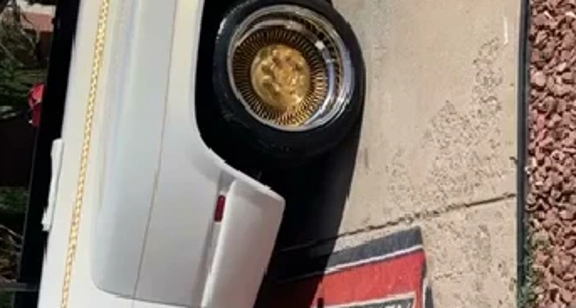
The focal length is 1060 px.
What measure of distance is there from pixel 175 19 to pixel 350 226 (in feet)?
4.23

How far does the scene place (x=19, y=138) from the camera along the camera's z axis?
8.98m

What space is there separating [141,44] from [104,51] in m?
0.17

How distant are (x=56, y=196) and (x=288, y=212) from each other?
5.03ft

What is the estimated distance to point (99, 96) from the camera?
4.43 metres

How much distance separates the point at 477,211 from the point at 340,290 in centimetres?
110

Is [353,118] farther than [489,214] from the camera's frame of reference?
Yes

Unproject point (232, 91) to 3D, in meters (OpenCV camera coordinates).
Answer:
(-0.24, -0.27, 4.59)

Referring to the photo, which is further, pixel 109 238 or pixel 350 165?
pixel 350 165

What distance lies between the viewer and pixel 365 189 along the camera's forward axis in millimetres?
4888

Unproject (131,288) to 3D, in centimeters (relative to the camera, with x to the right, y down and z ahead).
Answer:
(-64, 55, 431)

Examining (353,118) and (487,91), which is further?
(353,118)

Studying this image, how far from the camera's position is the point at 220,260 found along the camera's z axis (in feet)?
14.7

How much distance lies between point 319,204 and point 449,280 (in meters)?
1.40

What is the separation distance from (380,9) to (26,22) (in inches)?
290

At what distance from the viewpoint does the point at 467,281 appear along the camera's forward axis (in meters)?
3.90

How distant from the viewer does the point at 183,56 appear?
447 cm

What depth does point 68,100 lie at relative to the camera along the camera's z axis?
179 inches

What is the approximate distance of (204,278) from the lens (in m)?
4.46

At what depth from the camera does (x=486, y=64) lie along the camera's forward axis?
4.04 metres

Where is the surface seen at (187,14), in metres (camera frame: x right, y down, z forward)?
(-0.43, -0.59, 4.49)
